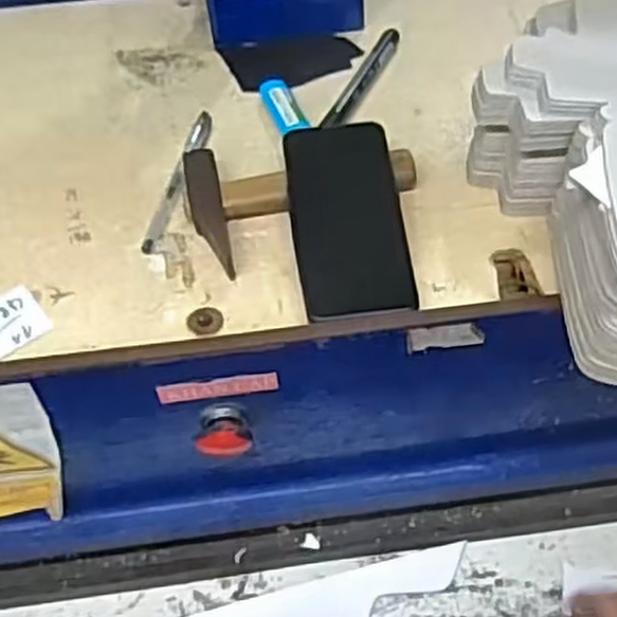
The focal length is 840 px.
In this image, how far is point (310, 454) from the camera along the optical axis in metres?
0.662

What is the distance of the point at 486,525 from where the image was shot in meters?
0.730

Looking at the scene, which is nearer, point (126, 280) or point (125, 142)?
point (126, 280)

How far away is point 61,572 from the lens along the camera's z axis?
28.45 inches

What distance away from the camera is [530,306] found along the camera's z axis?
551 mm

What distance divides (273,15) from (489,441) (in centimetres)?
41.1

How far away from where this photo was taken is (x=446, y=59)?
0.735 metres

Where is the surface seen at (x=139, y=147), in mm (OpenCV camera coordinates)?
(-131, -124, 687)

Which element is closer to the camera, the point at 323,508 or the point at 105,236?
the point at 105,236

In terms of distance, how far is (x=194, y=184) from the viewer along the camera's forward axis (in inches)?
24.80

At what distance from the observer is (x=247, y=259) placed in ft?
1.989

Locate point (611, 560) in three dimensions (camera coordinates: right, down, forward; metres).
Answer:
(0.269, 0.224, 0.714)

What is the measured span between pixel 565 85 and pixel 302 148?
0.184 metres

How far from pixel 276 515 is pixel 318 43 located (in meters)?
0.410

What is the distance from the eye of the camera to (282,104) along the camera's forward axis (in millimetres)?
687

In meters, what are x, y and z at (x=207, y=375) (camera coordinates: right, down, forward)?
(-0.066, 0.046, 0.565)

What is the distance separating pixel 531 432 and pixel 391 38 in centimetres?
35.8

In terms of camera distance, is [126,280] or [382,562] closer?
[126,280]

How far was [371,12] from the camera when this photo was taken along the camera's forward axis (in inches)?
30.43

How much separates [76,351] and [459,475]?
0.333 metres

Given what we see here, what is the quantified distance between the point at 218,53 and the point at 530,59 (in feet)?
0.985
